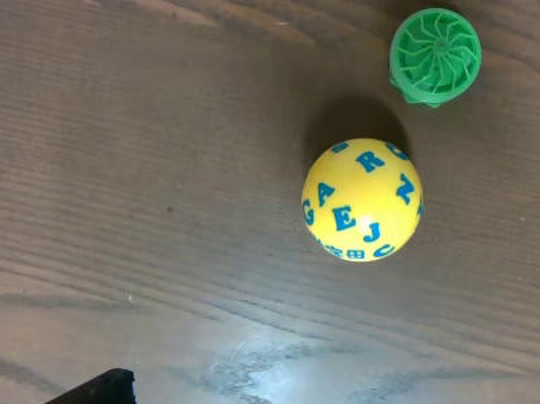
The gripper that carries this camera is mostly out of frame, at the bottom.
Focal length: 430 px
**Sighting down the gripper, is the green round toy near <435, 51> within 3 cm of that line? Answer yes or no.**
no

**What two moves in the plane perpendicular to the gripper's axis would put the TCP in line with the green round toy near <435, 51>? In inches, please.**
Move 2.2 in right and 2.4 in up.

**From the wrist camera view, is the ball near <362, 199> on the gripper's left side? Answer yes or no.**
no

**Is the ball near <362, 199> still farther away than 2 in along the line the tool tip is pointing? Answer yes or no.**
yes

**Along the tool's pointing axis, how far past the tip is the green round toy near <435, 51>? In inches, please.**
About 7.6 in along the axis.

